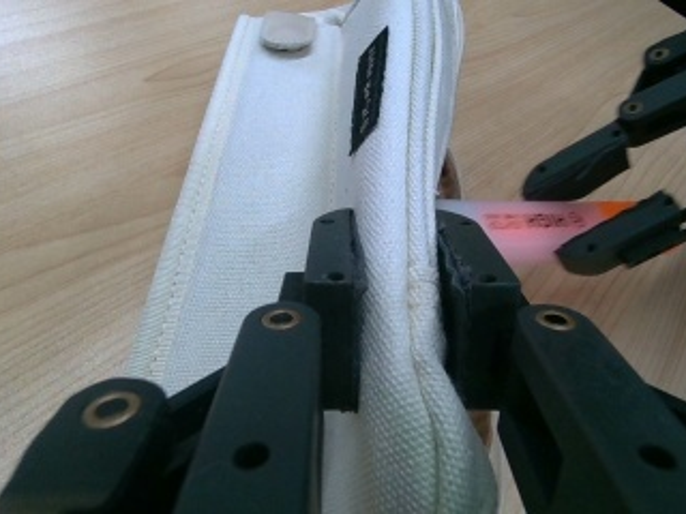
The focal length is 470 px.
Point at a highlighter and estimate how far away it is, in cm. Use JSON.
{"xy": [539, 225], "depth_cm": 17.0}
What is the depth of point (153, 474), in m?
0.06
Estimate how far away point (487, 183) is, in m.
0.24
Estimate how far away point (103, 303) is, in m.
0.15
